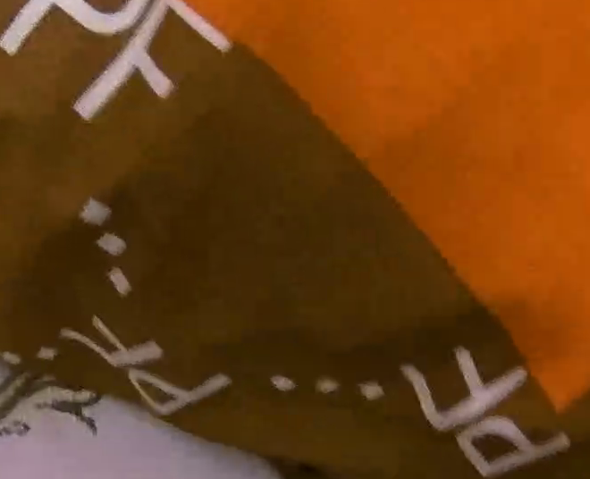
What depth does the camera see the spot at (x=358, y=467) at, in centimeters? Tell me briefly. The spot at (x=358, y=467) appears at a camera distance of 14.2 cm.
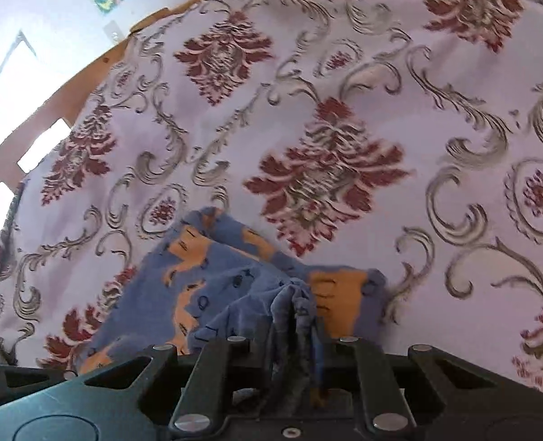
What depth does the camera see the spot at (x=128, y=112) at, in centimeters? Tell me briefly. The spot at (x=128, y=112) appears at a camera distance of 49.0 cm.
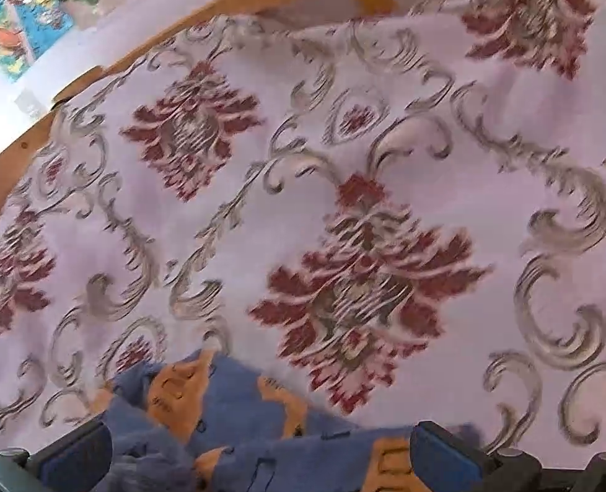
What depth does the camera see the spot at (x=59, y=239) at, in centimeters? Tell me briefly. The spot at (x=59, y=239) appears at a camera distance of 44.4 cm.
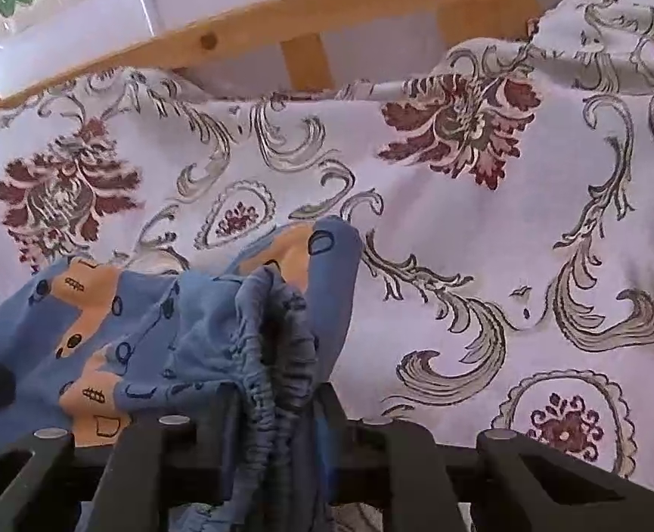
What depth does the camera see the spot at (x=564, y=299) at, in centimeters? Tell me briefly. The spot at (x=564, y=299) appears at a camera distance of 30.0 cm.
